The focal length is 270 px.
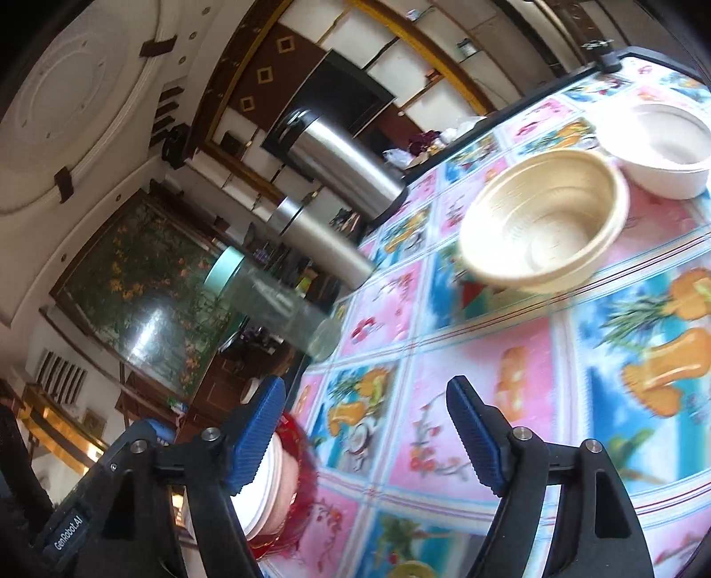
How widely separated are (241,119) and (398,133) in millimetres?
1608

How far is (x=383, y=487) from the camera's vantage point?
183 mm

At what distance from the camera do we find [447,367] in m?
0.213

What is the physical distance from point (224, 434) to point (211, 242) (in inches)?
144.37

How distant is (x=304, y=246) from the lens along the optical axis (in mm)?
417

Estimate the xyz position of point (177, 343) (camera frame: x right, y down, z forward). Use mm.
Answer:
(-2007, 401, 2464)

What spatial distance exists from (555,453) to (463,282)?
21.3 centimetres

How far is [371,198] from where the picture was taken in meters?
0.534

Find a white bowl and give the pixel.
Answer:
[667, 147]

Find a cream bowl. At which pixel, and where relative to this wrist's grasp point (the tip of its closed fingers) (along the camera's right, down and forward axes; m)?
[541,222], offset (0.161, -0.113, 0.072)

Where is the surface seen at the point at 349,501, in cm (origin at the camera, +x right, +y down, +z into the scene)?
(-1.1, 17.1, 19.6)

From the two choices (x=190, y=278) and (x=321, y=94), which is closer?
(x=321, y=94)

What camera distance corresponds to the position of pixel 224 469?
0.236 feet

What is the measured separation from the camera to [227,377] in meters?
2.620

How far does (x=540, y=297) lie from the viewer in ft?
0.567

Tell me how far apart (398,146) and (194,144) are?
2321mm

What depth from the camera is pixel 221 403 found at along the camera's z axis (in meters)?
2.460

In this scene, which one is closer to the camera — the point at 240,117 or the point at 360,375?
the point at 360,375

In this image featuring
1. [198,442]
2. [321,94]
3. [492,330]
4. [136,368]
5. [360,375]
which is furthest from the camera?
[136,368]

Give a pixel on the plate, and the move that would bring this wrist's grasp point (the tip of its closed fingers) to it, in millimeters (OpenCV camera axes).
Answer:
(293,482), offset (-67, 130, 85)
